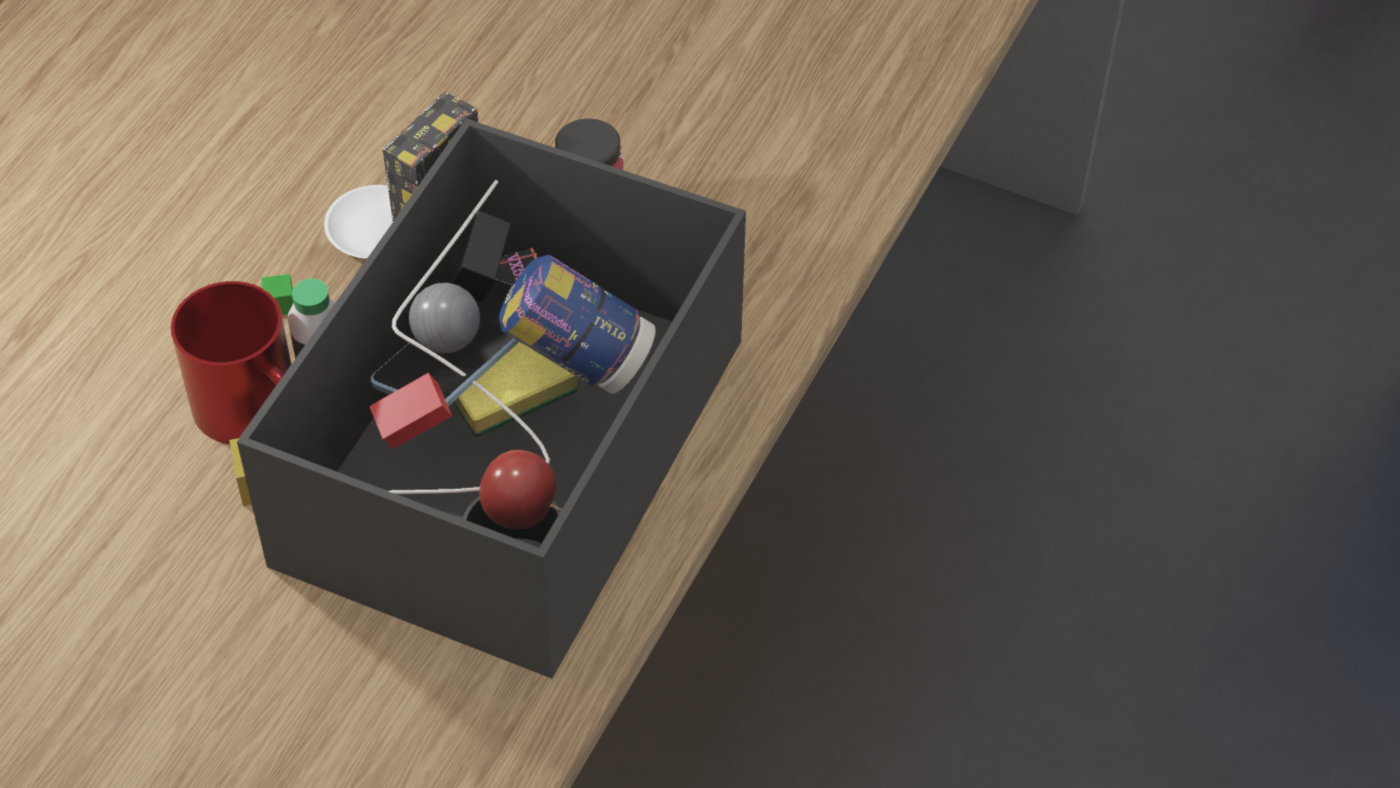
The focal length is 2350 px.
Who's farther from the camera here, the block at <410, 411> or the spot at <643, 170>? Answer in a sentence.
The spot at <643, 170> is more distant.

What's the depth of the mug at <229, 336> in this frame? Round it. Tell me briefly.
7ft, roughly.

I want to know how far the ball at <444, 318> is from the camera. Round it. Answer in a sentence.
The ball at <444, 318> sits about 6ft away.

